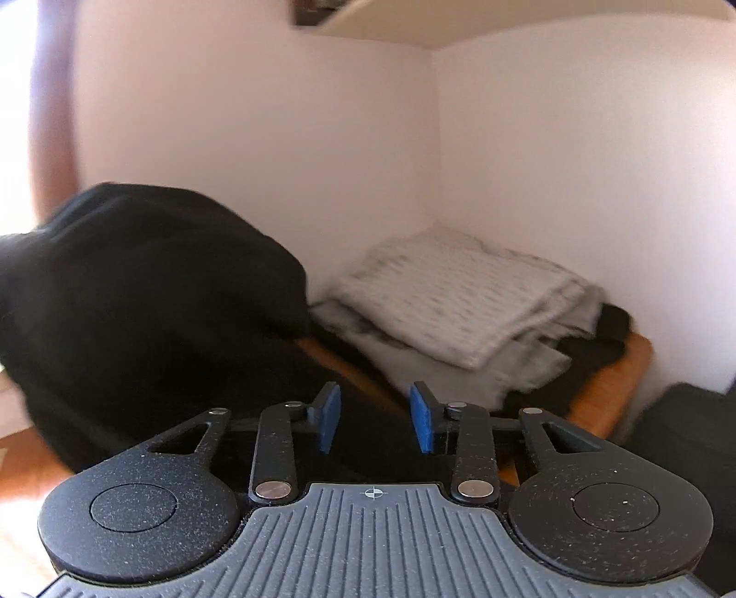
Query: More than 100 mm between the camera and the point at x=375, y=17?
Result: yes
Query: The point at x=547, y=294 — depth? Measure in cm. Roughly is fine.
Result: Roughly 38 cm.
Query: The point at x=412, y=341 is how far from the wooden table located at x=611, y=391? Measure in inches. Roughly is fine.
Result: Close to 10 in.
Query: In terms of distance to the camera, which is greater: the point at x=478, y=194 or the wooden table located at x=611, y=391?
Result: Looks like the point at x=478, y=194.
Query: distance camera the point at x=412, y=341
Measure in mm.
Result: Roughly 349 mm.
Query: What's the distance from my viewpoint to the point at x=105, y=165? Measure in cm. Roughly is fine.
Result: The camera is 32 cm from the point at x=105, y=165.
